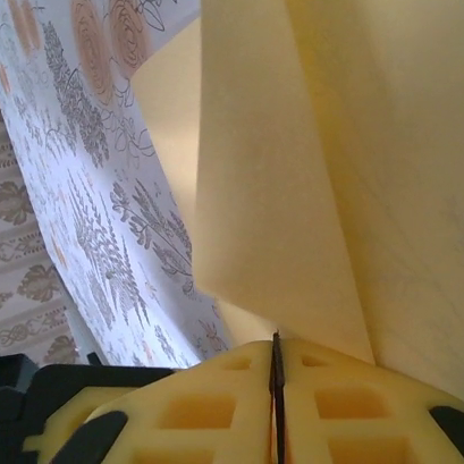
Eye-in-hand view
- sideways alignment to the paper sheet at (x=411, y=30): Right 15 millimeters.
